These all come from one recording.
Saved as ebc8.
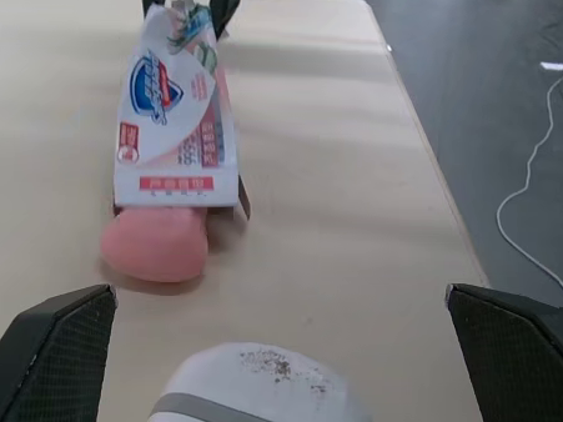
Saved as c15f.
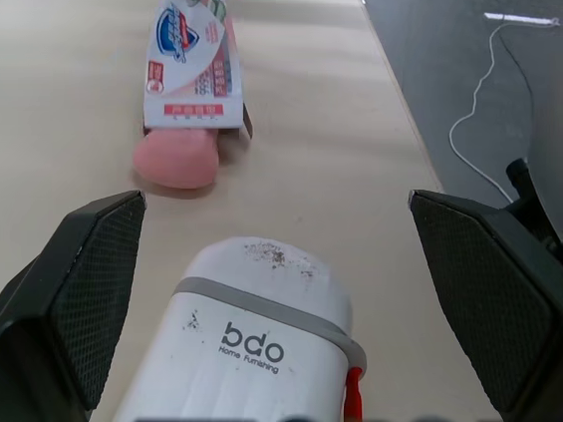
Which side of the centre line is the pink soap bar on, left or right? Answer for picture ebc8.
left

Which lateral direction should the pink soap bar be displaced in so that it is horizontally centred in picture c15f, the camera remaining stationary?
right

